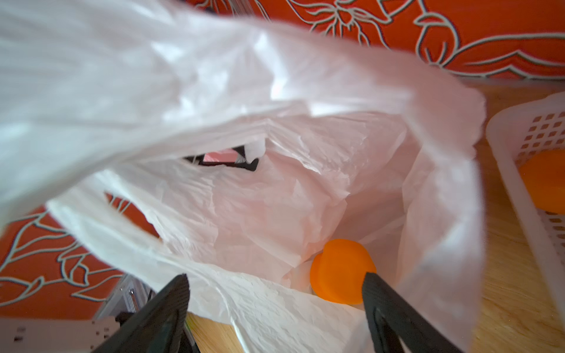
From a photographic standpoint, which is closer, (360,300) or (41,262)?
(360,300)

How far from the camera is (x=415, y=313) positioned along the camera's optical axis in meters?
0.068

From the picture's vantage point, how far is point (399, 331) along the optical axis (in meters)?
0.070

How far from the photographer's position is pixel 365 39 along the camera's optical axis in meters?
0.476

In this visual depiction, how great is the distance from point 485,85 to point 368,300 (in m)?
0.503

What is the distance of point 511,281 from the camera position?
0.832 ft

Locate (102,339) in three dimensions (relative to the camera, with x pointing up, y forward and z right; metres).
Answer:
(-0.250, 0.315, -0.277)

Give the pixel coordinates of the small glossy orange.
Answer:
[339,272]

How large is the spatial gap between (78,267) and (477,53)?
1044 millimetres

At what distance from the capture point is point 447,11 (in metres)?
0.351

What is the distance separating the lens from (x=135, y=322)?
6.6cm

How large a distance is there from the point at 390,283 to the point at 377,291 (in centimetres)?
27.6

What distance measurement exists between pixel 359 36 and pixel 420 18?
0.129 m

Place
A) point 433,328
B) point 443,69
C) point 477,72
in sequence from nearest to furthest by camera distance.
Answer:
point 433,328, point 477,72, point 443,69

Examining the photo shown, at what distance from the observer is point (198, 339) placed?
41.7 centimetres

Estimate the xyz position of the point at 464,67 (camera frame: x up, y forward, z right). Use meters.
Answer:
(0.199, 0.402, 0.383)

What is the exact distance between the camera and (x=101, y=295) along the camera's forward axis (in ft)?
1.988
